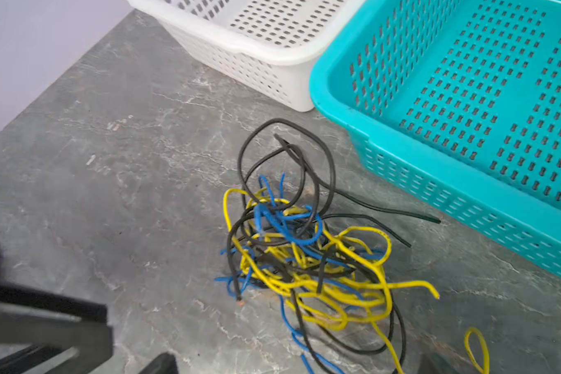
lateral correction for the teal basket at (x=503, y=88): right
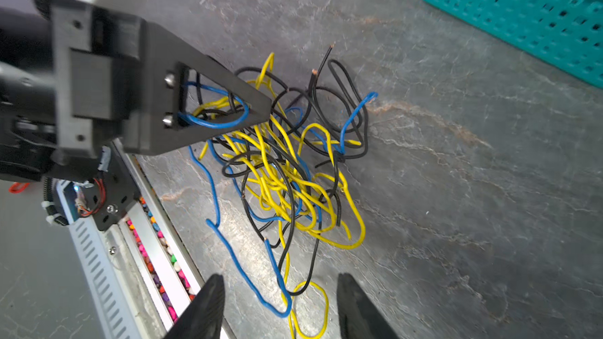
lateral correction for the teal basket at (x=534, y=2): right
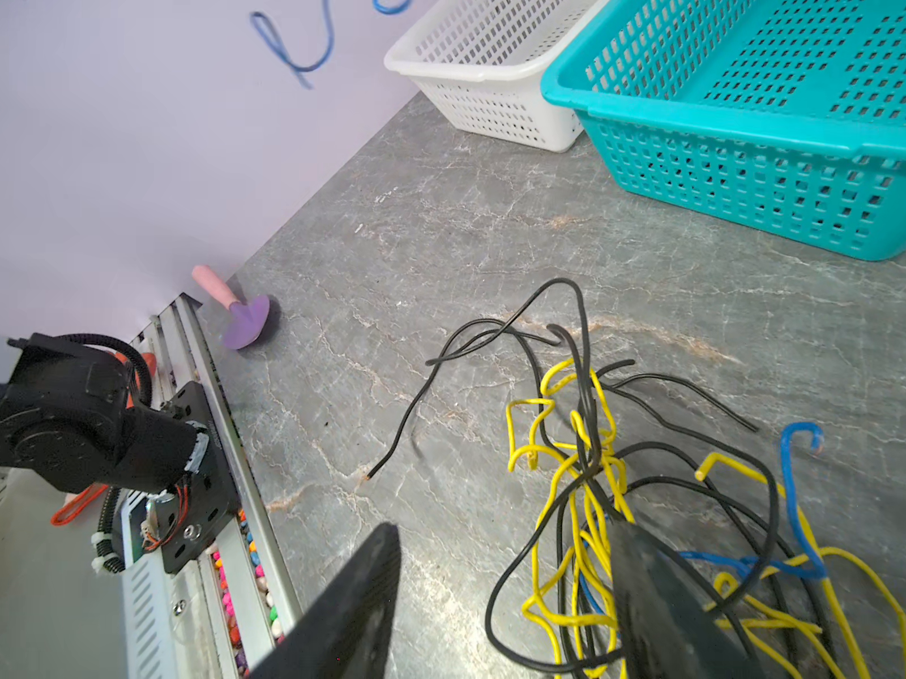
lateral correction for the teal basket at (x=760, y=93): right
